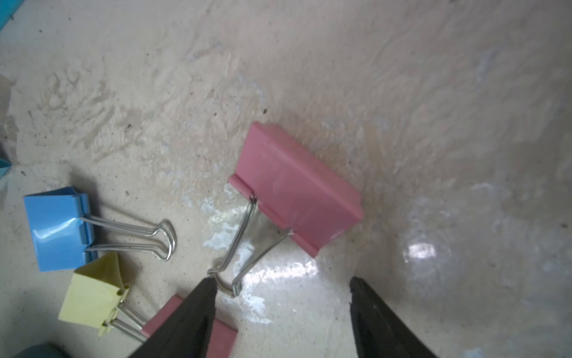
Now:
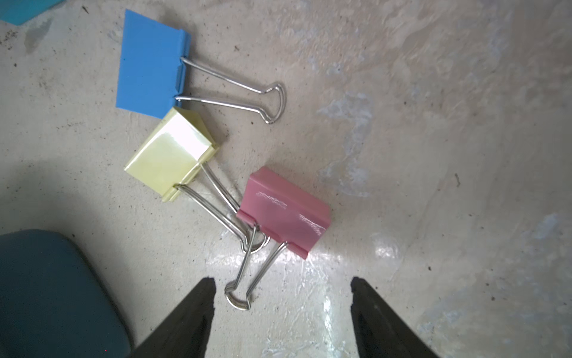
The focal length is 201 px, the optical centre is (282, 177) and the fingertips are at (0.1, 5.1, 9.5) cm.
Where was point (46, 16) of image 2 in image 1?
[4, 180]
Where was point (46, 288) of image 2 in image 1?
out of view
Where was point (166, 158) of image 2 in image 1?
[87, 306]
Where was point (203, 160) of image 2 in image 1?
[117, 303]
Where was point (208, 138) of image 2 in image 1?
[115, 284]
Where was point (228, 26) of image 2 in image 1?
[116, 175]
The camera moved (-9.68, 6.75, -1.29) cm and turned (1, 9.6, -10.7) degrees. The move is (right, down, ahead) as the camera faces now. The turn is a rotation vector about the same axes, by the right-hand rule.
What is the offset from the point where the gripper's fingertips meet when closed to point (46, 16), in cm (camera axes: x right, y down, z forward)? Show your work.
In image 1: (4, 180)
Lens distortion: small
Without the rotation = (4, 180) rotated by (-1, -9.6, 10.7) degrees = (-118, 113)
Shift in x = -118 - 46 = -164 px
Pixels from centre = -118 - 282 = -400 px
Depth = (focal length * move right - pixels from centre * move ahead) / shift = (201 * (-9.68) - (-400) * (-1.29)) / (-164) = (-1945.68 - 516) / (-164) = -2461.68 / (-164) = 15.0 cm
Right of the camera ~ -17.8 cm
Down from the camera ~ -11.3 cm
Offset = (right, down, depth) - fingertips = (-17.8, -11.3, 15.0) - (0.1, 5.1, 9.5) = (-17.9, -16.4, 5.5) cm
If I closed now, would that point be between the fingertips? no
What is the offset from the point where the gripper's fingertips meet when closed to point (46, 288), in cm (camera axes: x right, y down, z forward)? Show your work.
In image 1: out of view, so can't triangulate
Estimated depth ~ 14.2 cm
Right of the camera ~ -16.8 cm
Down from the camera ~ 7.4 cm
Offset = (right, down, depth) - fingertips = (-16.8, 7.4, 14.2) - (0.1, 5.1, 9.5) = (-16.9, 2.3, 4.7) cm
If I closed now, would that point be between the fingertips? no
